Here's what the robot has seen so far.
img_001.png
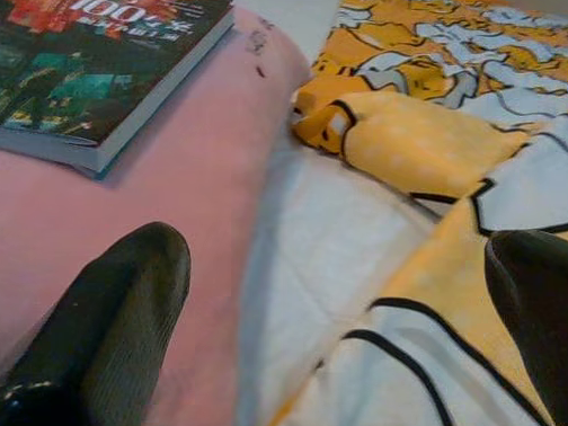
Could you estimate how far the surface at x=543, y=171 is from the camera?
30.6 cm
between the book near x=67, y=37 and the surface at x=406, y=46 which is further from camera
the surface at x=406, y=46
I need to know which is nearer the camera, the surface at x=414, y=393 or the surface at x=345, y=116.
the surface at x=414, y=393
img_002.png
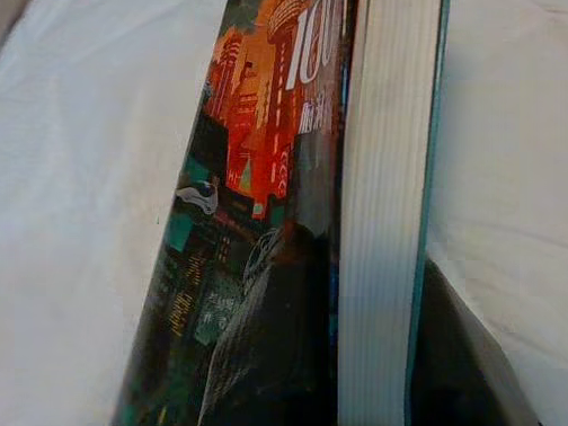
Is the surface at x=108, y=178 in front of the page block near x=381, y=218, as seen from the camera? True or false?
false
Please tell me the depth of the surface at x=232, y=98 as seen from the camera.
16.0 cm
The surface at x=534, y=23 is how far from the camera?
20.8 cm
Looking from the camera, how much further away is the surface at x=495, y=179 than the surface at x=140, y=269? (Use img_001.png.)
22.4 cm
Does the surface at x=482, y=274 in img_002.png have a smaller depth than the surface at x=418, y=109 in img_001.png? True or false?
true
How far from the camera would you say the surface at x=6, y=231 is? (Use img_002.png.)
24.7 cm
